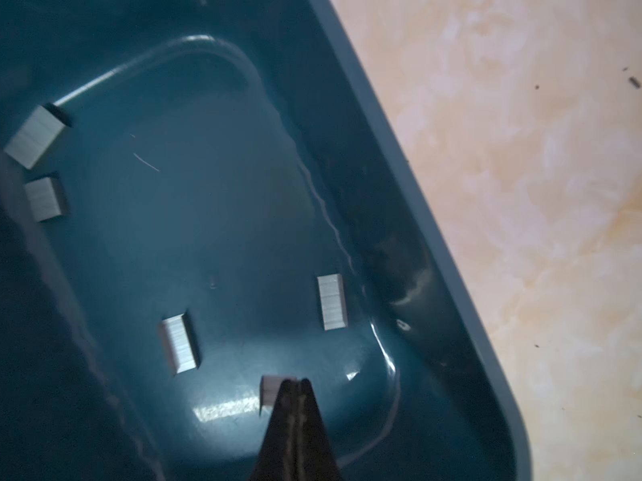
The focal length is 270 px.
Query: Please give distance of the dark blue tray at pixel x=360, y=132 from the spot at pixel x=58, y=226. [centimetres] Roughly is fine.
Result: Roughly 15 cm.
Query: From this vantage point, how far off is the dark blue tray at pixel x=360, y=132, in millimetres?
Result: Roughly 83 mm.
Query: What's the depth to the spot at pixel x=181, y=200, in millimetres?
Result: Roughly 128 mm.
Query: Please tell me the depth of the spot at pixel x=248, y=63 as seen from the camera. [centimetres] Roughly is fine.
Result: Roughly 13 cm.
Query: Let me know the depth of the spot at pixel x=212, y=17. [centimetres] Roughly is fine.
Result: Roughly 12 cm.
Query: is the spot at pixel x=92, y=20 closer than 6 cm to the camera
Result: No.
